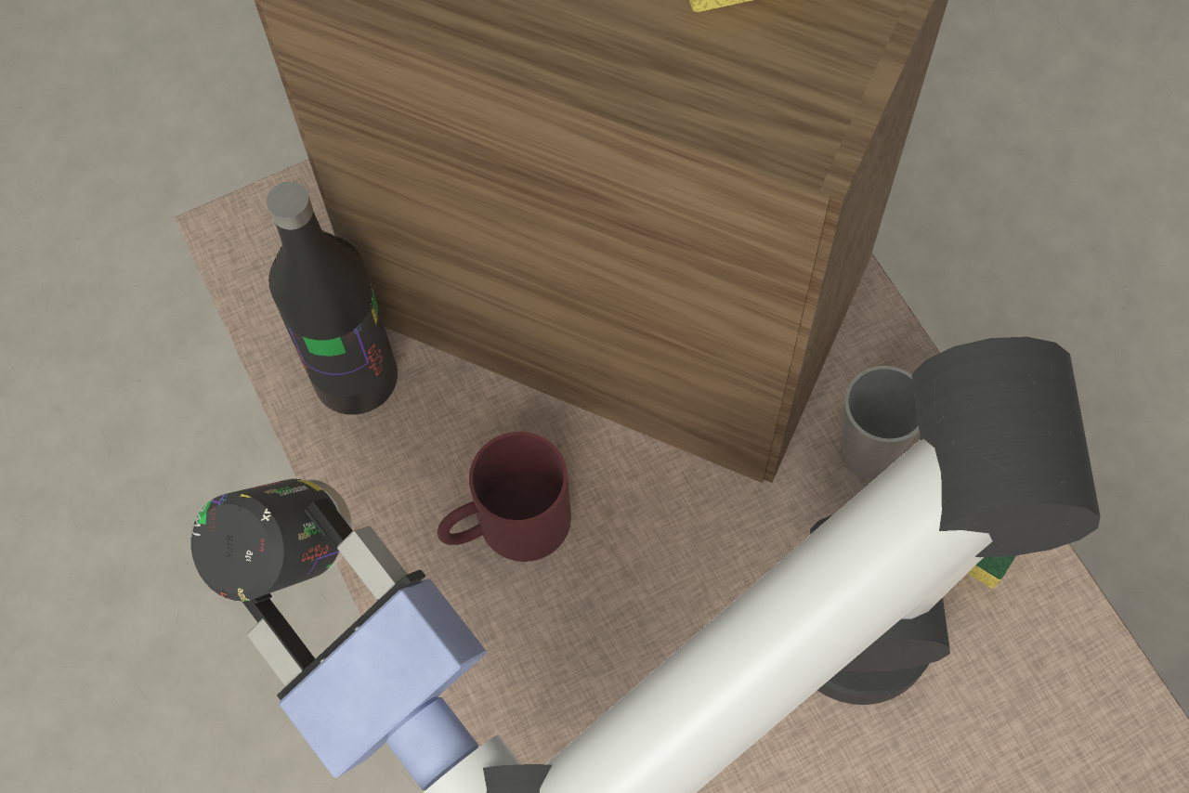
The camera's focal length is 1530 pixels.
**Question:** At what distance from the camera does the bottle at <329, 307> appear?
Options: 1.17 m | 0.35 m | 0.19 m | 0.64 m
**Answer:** 1.17 m

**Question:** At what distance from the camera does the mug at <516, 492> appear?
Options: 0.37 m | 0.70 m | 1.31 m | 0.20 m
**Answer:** 1.31 m

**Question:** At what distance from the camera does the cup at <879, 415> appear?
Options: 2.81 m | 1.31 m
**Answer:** 1.31 m

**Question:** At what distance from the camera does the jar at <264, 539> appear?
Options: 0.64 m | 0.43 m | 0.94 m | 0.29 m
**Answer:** 0.94 m

